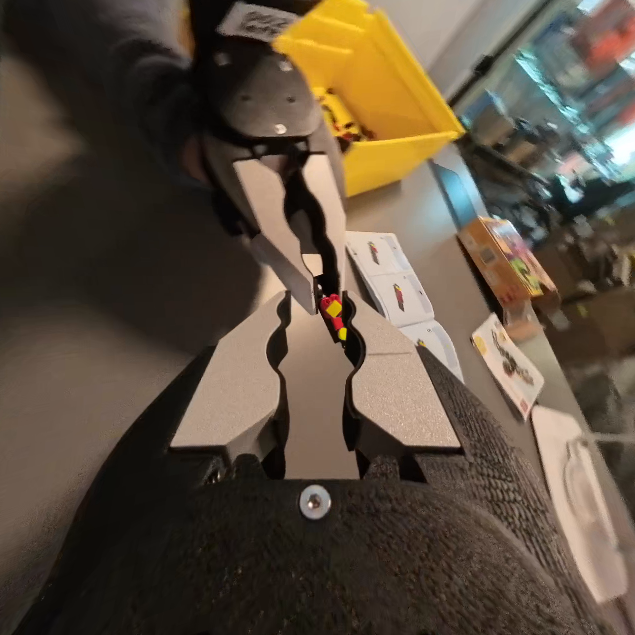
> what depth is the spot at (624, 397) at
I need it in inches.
110.6
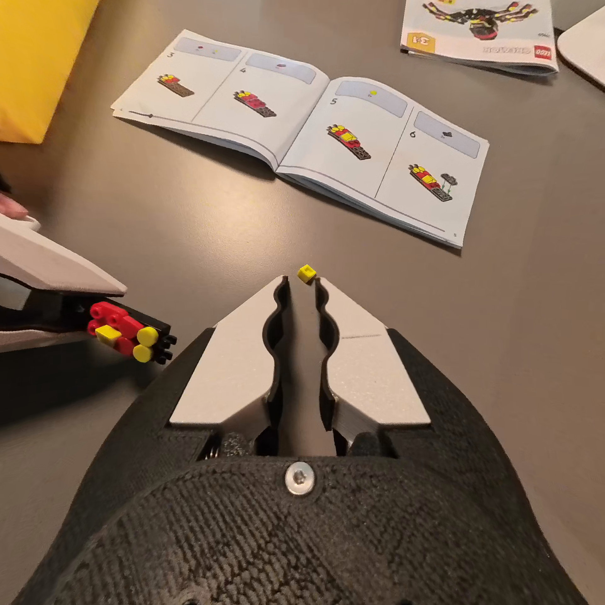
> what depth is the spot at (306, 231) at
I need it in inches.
6.6
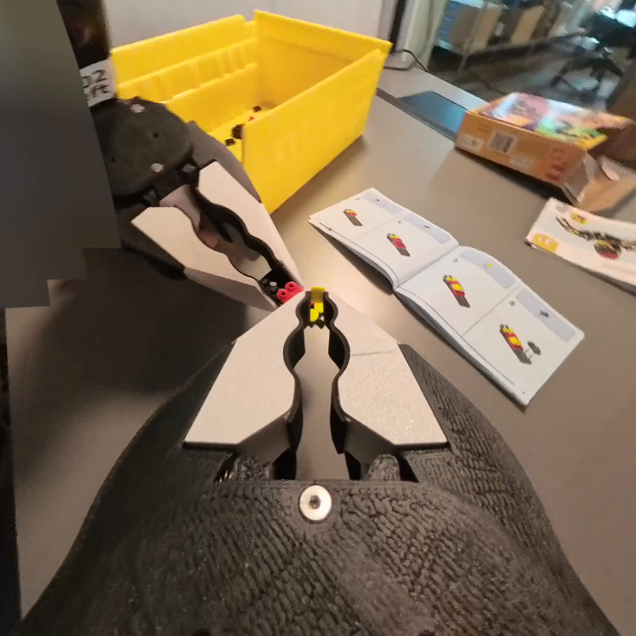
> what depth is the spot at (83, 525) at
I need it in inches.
5.8
